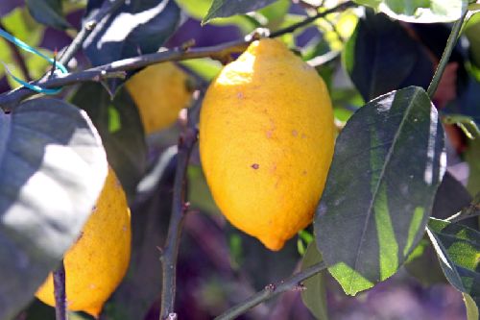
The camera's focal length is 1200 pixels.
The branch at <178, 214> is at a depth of 0.579 m.
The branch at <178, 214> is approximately 0.006 m in width.
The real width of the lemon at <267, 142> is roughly 0.060 m.
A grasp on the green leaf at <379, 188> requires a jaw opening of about 0.044 m.
